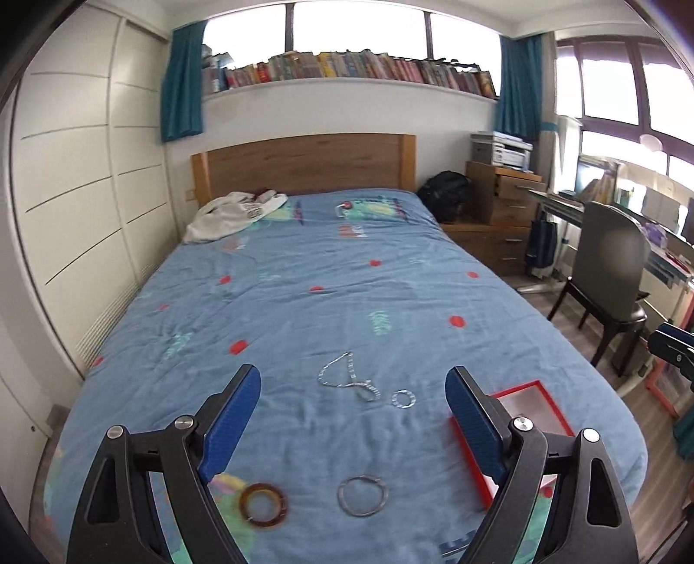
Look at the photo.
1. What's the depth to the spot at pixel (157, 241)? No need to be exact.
~1.4 m
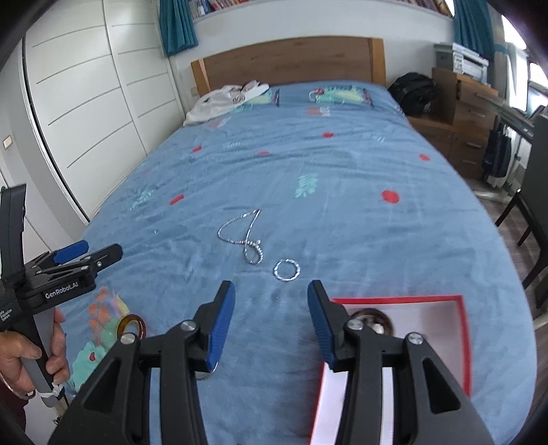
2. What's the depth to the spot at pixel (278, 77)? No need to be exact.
~1.3 m
